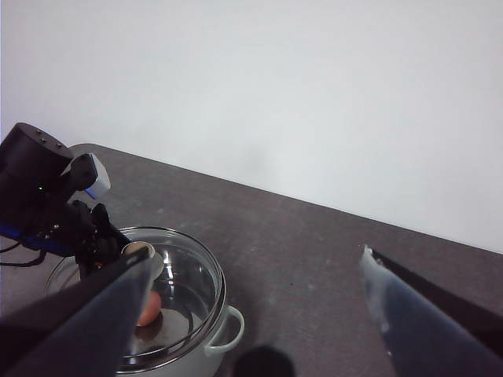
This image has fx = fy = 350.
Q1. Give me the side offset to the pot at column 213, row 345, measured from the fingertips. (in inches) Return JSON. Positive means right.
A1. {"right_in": -2.3}

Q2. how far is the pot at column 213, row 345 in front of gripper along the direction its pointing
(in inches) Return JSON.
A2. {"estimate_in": 9.6}

